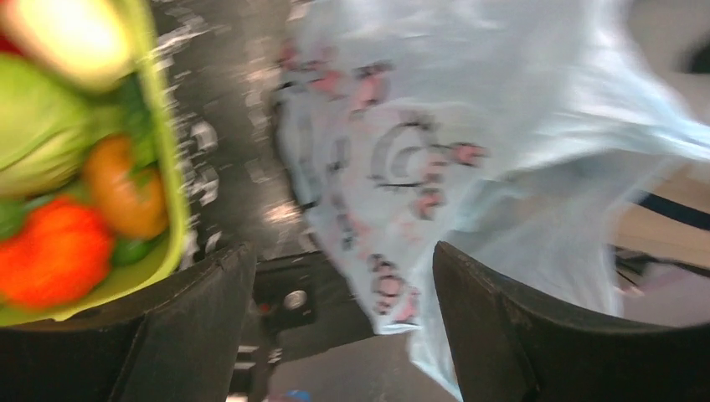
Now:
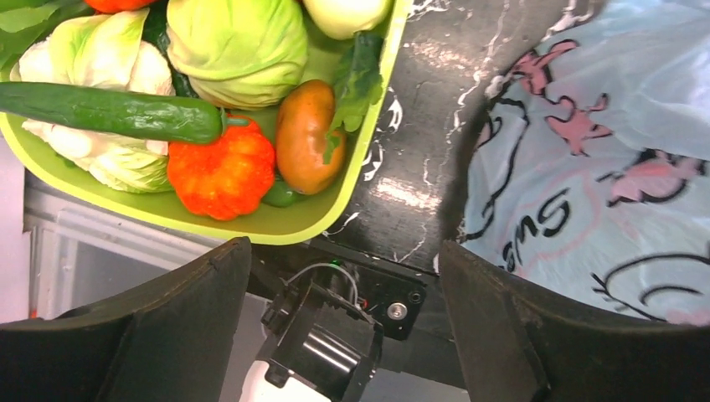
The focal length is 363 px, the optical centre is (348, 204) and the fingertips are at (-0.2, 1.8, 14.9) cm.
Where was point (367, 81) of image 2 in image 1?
[147, 116]
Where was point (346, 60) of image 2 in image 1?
[125, 107]
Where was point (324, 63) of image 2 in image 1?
[111, 116]
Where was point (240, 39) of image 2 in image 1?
out of view
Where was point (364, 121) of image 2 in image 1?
[159, 151]
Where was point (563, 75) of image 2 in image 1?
[306, 49]
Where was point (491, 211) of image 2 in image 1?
[313, 176]
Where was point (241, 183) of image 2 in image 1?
[74, 257]
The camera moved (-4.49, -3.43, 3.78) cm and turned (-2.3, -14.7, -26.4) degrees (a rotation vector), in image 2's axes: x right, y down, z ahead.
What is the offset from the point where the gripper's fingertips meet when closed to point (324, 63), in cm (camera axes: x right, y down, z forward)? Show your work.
In image 1: (111, 116)
Lens distortion: small
Corrected for the turn = (111, 116) rotated by (2.3, 14.7, 26.4) degrees = (280, 43)
Shift in x = 280 - 324 = -44 px
Pixels from centre = 280 - 348 = -68 px
Depth = (focal length * move right - pixels from centre * move ahead) / shift = (363 * (-4.49) - (-68) * 3.78) / (-44) = (-1629.87 - (-257.04)) / (-44) = -1372.83 / (-44) = 31.2 cm
Right of the camera = (x - centre x) * depth / focal length = (324 - 348) * 31.2 / 363 = -2.1 cm
Down from the camera = (y - centre y) * depth / focal length = (63 - 204) * 31.2 / 363 = -12.1 cm
From the fingertips = (right, down, depth) - fingertips = (-2.1, -12.1, 31.2) - (-0.2, 1.8, 14.9) = (-1.9, -13.9, 16.3) cm
Between the fingers? no
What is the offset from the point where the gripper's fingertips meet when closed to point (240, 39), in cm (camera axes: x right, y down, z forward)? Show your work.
In image 1: out of view, so can't triangulate
Depth by eye ≈ 23.1 cm
Right of the camera = (x - centre x) * depth / focal length = (240 - 348) * 23.1 / 363 = -6.9 cm
Down from the camera = (y - centre y) * depth / focal length = (39 - 204) * 23.1 / 363 = -10.5 cm
From the fingertips = (right, down, depth) - fingertips = (-6.9, -10.5, 23.1) - (-0.2, 1.8, 14.9) = (-6.7, -12.3, 8.2) cm
Between the fingers? no
